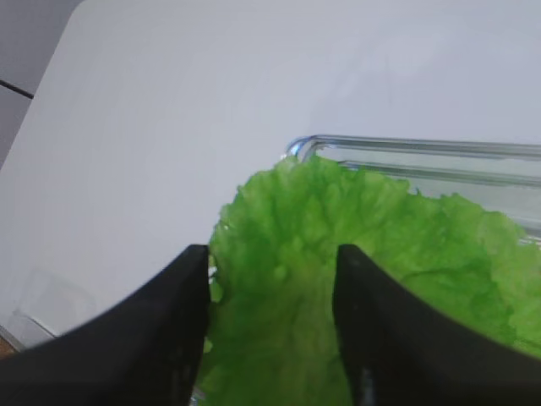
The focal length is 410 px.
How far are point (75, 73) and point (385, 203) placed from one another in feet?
1.66

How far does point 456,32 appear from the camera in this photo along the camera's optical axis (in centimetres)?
21.8

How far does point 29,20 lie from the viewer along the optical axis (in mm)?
859

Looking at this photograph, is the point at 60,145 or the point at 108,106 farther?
the point at 60,145

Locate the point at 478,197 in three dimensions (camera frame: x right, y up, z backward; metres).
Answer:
(0.073, -0.003, -0.148)

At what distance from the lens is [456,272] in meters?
0.15

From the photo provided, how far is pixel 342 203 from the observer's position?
0.15m

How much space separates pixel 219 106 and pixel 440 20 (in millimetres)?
169

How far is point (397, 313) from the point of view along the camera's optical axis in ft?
0.26

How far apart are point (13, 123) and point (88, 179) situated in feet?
1.98

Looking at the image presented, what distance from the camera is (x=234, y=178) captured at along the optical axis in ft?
0.94

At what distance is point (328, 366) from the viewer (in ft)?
0.46

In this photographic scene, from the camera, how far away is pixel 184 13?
1.343ft

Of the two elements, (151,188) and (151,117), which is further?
(151,117)

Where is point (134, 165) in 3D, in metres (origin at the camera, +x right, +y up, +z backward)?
(-0.125, 0.023, -0.375)

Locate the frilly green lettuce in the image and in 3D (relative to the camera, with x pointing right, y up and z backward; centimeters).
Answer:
(380,224), at (4.1, -1.3, -15.8)

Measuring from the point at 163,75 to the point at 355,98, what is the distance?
0.727 feet

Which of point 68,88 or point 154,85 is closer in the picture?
point 154,85
